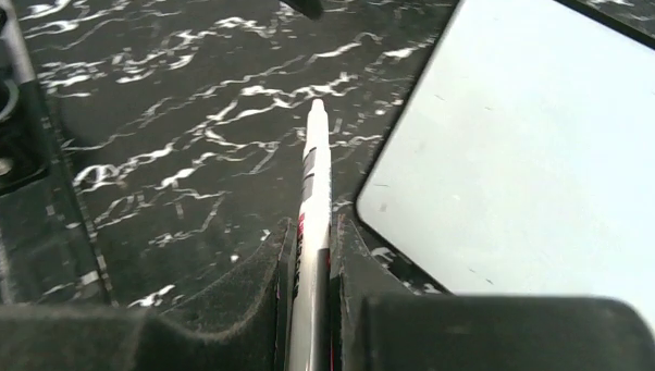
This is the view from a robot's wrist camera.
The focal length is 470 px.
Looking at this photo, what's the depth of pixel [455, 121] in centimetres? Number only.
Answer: 31.2
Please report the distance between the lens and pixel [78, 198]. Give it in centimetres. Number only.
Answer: 42.2
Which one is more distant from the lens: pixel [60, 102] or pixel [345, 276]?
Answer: pixel [60, 102]
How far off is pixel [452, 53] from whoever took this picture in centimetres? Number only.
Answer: 30.2
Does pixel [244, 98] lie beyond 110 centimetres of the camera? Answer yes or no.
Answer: no
